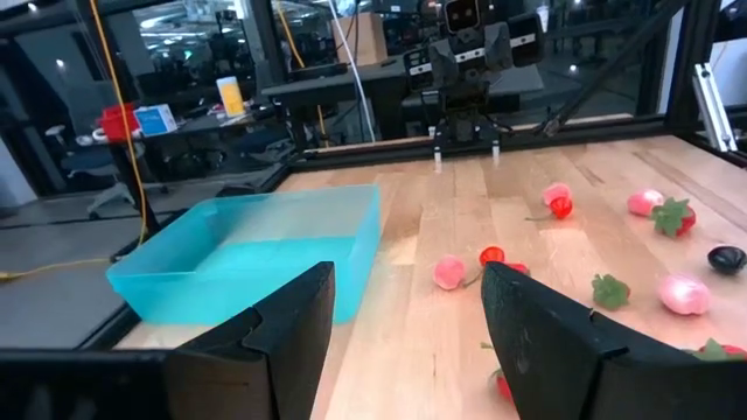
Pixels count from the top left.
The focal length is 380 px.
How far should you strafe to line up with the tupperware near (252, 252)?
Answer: Left: 7.0 in
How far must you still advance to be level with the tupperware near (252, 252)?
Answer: 14.1 in
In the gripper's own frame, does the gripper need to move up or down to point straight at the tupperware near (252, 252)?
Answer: Down
